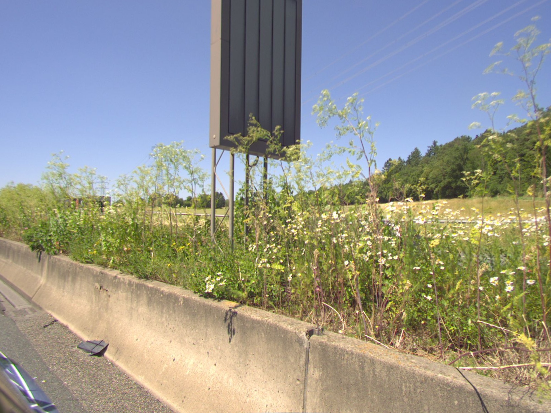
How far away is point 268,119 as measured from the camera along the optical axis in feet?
12.1

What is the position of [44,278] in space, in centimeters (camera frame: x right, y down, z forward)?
(-386, 118, 595)

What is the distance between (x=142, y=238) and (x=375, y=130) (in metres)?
3.00

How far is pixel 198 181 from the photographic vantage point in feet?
15.6

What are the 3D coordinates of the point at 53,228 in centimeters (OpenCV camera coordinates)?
(-360, 35, 578)

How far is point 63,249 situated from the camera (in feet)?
18.8

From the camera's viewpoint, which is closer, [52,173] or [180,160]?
[180,160]

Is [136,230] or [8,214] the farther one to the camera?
[8,214]

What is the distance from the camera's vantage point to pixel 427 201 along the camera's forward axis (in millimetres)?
2051

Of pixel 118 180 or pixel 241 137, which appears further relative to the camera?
pixel 118 180

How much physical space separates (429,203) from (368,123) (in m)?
1.23

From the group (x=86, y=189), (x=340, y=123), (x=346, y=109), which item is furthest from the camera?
(x=86, y=189)

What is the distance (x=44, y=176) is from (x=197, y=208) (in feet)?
11.5

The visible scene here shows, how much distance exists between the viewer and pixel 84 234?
5823 millimetres

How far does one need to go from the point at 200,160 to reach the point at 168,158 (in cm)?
43

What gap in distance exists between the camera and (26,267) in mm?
7063

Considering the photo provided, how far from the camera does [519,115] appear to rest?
1.63 m

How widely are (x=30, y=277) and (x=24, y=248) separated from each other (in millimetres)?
1138

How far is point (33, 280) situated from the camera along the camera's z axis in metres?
6.42

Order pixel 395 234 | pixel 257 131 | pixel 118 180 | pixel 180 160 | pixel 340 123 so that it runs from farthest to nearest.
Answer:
1. pixel 180 160
2. pixel 118 180
3. pixel 257 131
4. pixel 340 123
5. pixel 395 234

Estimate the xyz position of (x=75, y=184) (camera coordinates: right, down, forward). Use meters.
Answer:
(-3.86, -0.42, 6.86)

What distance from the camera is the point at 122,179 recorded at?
4.60 meters

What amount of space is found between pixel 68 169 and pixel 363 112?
19.5ft
